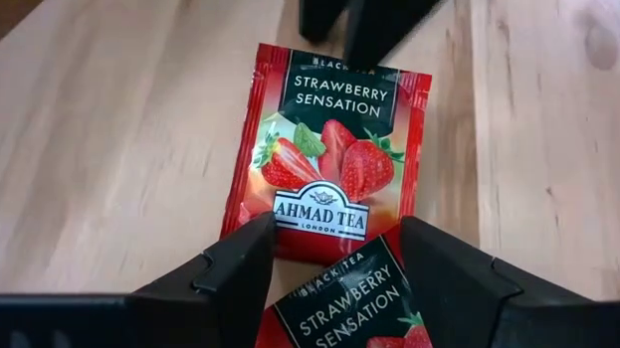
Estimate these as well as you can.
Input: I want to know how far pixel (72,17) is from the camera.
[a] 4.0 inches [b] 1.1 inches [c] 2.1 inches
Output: a
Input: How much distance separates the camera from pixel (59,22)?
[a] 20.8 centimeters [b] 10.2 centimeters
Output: b
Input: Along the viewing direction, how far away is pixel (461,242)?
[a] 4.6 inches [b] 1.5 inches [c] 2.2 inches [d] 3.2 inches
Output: d
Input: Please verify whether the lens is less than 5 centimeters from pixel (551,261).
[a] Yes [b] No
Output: b
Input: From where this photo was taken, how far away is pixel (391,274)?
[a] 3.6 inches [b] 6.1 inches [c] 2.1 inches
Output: a
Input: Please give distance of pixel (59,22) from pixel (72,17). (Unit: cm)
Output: 0.4 centimeters
